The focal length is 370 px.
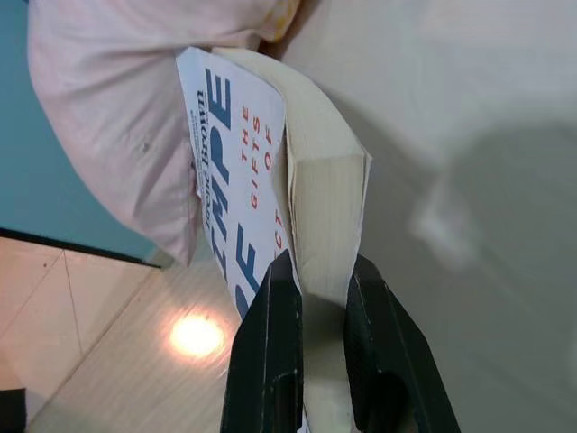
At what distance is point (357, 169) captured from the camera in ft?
0.255

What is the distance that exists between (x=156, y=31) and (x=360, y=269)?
0.622 feet

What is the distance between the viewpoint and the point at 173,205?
12.02 inches

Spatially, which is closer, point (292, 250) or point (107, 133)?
point (292, 250)

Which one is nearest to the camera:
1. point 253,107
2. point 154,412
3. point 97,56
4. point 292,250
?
point 292,250

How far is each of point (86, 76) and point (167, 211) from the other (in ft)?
0.412

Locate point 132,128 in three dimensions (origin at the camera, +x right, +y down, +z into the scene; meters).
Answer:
(-0.103, -0.057, 0.241)

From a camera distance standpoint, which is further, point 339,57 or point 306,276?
point 339,57

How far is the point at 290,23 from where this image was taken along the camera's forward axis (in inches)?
11.79

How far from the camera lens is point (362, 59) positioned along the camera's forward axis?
0.249 metres

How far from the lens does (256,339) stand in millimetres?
70

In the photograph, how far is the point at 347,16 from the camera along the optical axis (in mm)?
265

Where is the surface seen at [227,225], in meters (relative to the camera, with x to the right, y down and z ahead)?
(-0.037, 0.007, 0.224)

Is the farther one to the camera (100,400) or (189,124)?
(100,400)

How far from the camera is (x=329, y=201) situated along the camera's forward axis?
0.255ft

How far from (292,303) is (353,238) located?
0.019m

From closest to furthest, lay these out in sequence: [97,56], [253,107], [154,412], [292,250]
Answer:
[292,250] < [253,107] < [97,56] < [154,412]

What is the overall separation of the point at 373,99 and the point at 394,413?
20.4cm

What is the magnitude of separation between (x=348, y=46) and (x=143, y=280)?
979mm

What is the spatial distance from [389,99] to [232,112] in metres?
0.109

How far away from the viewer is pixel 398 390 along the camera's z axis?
0.218ft

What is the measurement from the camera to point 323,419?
0.095 metres

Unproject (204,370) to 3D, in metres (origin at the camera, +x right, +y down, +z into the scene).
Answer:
(-0.181, 0.339, 0.789)
